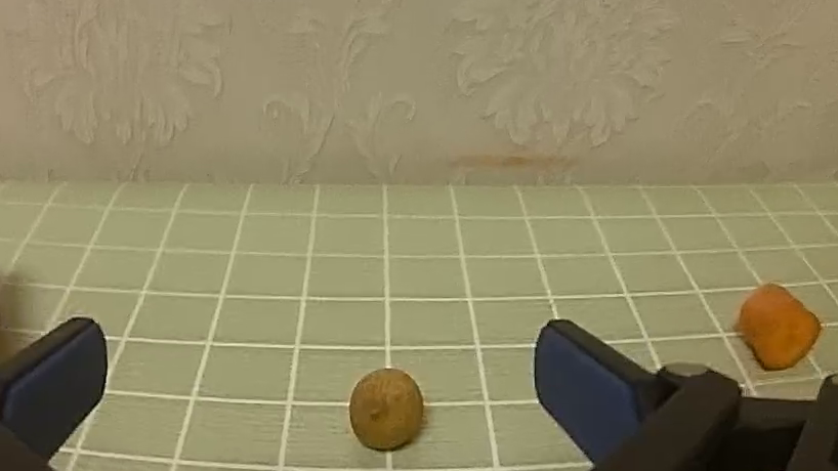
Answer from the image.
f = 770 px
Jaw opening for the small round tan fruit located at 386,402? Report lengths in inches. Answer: about 1.0 in
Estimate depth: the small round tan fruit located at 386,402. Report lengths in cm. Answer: about 25.3 cm
